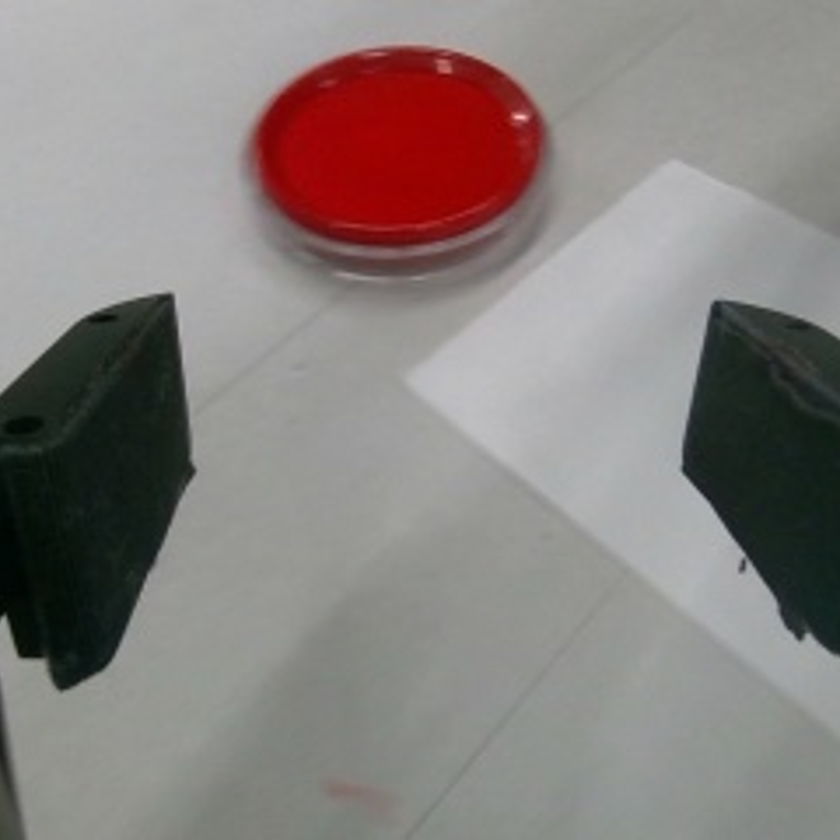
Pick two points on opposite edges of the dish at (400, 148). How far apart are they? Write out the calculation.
Physical size ≈ 7.3 cm
Opposite edges: (253, 155), (544, 155)
Size in the image = 544 - 253 = 291 px
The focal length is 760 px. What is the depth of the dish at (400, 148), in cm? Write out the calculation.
Distance from the camera = focal length × physical size / size in the image = 760 × 7.3 / 291 = 19.1 cm
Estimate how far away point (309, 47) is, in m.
0.243
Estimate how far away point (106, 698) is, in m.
0.135
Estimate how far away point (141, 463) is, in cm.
8.9
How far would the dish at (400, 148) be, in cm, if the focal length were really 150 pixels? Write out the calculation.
Distance from the camera = focal length × physical size / size in the image = 150 × 7.3 / 291 = 3.8 cm
